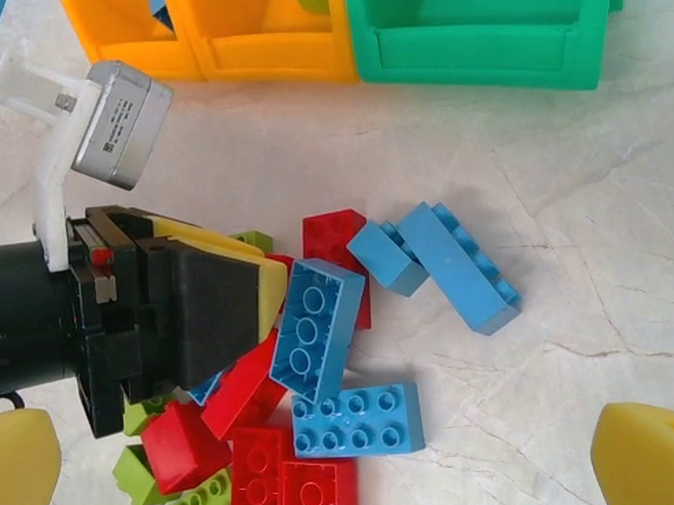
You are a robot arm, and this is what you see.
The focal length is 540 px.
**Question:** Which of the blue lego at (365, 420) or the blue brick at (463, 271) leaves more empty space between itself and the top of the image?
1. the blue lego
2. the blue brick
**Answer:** 1

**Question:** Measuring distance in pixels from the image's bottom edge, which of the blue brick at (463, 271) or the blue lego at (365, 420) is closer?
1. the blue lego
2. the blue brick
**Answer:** 1

